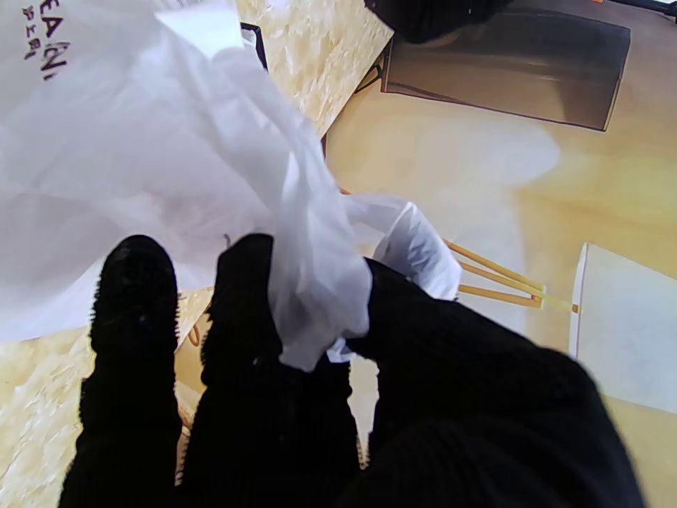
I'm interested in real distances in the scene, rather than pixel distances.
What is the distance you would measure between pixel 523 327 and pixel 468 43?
1.799ft

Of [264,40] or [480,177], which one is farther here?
[480,177]

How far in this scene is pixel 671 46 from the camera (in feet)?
2.209

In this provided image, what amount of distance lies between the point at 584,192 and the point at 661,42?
1.195 feet

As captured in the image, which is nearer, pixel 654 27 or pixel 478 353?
pixel 478 353

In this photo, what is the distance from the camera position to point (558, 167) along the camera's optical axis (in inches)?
23.14

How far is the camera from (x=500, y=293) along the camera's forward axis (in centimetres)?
51.1

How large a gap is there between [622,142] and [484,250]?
0.291 m

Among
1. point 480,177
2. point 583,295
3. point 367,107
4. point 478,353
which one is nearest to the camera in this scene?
point 478,353

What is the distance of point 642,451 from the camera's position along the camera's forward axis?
1.359ft

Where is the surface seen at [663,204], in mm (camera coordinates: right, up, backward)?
(464, 70, -555)

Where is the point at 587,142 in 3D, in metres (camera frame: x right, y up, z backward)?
(0.385, 0.173, -0.600)

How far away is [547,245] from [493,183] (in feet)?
0.393

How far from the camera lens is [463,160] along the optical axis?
0.610m

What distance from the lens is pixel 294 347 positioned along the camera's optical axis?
0.084 metres

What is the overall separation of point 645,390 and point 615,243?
19.6 centimetres

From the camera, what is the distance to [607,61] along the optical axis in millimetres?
654

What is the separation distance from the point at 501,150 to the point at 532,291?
233 millimetres

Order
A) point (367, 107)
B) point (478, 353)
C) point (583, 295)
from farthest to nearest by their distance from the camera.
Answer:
1. point (367, 107)
2. point (583, 295)
3. point (478, 353)

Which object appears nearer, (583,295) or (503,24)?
(583,295)

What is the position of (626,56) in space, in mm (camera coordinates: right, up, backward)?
(491, 336, -659)

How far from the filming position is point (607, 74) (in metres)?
0.642

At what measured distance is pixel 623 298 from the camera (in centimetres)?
50.1
